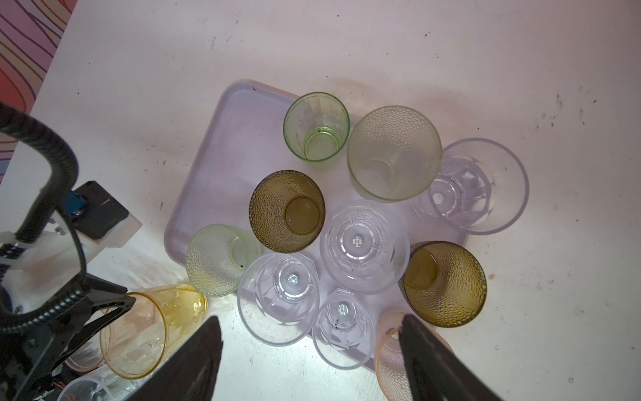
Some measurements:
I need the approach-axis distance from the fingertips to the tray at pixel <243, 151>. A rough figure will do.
27cm
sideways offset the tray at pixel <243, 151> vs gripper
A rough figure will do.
left: 10cm
